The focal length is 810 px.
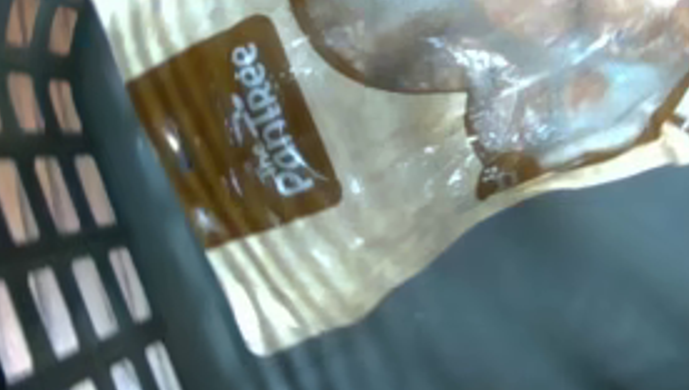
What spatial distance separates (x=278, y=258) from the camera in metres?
0.293

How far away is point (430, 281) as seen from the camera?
299mm

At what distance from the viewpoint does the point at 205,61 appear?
0.918ft

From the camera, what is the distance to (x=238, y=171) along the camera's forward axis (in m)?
0.286

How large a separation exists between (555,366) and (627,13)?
0.410 feet

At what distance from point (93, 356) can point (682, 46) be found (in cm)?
21.3

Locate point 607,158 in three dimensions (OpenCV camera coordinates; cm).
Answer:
(9.1, -1.3, 27.8)

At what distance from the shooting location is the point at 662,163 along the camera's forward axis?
0.285 meters

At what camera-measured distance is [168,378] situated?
0.953ft

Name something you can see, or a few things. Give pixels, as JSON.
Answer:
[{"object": "clear-fronted snack pouch", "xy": [438, 76]}]

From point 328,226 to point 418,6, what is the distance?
0.081 metres

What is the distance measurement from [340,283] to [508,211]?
0.214ft

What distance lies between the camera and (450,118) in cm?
26.7

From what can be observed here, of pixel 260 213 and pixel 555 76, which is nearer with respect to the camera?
pixel 555 76

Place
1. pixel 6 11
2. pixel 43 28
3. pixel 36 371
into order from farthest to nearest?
1. pixel 43 28
2. pixel 6 11
3. pixel 36 371

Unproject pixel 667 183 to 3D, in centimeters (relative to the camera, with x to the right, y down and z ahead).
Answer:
(11.5, -0.4, 28.5)

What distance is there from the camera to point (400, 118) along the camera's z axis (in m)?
0.269

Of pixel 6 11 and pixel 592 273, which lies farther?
pixel 592 273
